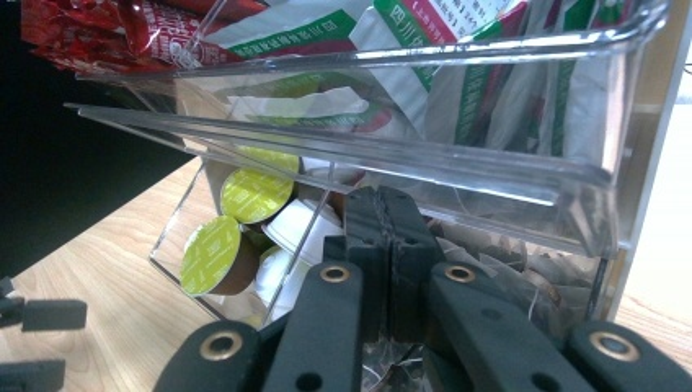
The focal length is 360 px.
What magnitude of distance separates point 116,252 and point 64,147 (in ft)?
1.023

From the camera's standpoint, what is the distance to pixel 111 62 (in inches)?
6.28

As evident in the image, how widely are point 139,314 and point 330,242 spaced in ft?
1.047

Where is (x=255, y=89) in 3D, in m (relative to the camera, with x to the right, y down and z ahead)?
(-0.028, -0.034, 0.112)

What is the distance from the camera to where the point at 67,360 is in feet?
1.011

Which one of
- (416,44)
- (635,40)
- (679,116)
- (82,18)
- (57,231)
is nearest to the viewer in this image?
(635,40)

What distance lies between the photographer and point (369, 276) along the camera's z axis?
80 mm

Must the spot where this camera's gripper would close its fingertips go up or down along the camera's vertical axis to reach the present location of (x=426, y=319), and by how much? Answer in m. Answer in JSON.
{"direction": "down", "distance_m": 0.020}

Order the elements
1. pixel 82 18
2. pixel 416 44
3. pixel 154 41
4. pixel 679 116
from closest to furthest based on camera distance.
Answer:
pixel 416 44
pixel 154 41
pixel 82 18
pixel 679 116

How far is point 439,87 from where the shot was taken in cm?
7.7

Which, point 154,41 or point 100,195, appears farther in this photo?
point 100,195

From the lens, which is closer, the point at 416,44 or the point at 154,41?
the point at 416,44

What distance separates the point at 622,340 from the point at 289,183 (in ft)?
0.660

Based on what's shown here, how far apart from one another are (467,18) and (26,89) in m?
0.715

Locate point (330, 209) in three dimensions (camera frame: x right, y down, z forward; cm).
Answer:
(-0.9, 0.9, 21.8)

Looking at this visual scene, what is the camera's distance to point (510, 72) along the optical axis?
8.8cm

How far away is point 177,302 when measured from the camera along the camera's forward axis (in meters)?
0.329

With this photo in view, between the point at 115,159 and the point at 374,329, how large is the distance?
74.6cm

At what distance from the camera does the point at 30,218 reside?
1.959ft

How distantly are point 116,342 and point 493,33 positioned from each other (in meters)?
0.368

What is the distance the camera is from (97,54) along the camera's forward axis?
16.6 centimetres

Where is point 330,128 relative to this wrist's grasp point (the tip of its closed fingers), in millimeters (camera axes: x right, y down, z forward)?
(-13, -24, -19)

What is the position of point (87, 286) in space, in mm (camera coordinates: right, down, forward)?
(-285, 101, 389)

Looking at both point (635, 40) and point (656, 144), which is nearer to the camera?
point (635, 40)

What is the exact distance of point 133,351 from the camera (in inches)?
11.59

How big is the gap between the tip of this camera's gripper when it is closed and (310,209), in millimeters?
106

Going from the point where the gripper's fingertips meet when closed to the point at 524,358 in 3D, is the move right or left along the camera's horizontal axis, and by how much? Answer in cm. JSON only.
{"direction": "right", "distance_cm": 1.7}
